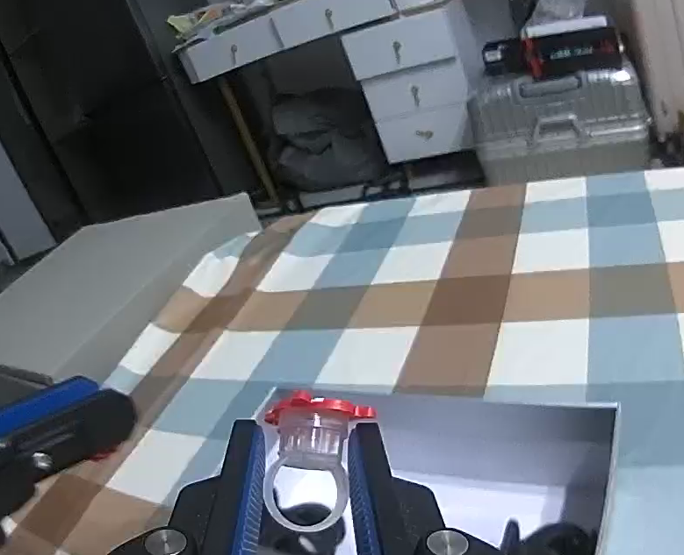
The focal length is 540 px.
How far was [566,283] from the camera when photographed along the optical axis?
15.34 inches

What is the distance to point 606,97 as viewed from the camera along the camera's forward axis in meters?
1.186

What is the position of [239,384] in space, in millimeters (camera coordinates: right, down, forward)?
(-82, 86, 422)

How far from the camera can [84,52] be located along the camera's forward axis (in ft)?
6.223

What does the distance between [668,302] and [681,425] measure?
11.2cm

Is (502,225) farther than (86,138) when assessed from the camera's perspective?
No

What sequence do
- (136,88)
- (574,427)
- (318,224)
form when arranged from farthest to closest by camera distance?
(136,88), (318,224), (574,427)

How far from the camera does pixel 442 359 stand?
1.208 ft

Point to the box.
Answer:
[601, 479]

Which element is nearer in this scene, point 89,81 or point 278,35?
point 278,35

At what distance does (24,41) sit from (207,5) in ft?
2.921

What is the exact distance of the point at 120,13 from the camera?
1734 millimetres

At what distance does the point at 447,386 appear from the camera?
1.128 ft

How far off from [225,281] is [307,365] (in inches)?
8.60

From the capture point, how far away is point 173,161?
2.083 m

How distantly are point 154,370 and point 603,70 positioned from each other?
4.088 ft

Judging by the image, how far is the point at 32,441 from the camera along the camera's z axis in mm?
140

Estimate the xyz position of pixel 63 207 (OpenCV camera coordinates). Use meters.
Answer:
(-1.468, -0.385, 2.588)
